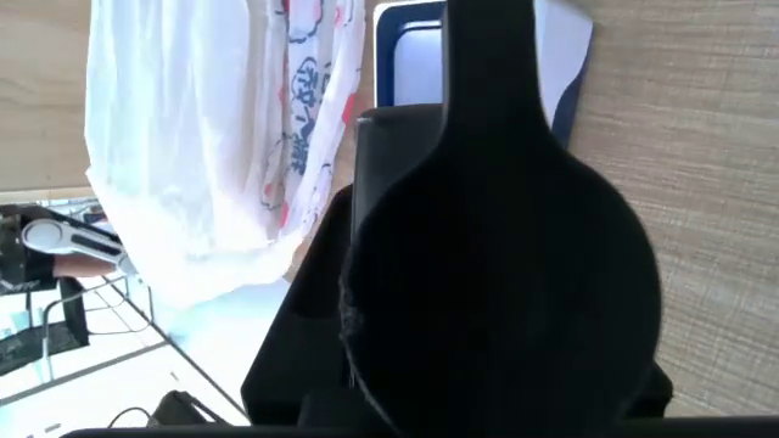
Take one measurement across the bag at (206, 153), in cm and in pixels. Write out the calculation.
Physical size: about 19.5 cm
Edges: (89, 153), (335, 153)
Apparent size = 335 - 89 = 246 px
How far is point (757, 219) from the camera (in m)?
0.174
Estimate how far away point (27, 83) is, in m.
0.541
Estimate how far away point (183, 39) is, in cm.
32.9
